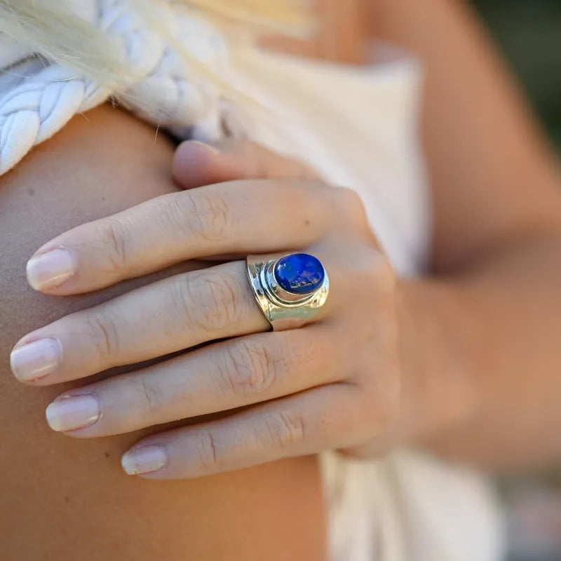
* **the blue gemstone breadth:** 1 cm
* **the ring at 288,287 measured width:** 2 cm
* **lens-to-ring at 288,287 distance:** 23 cm
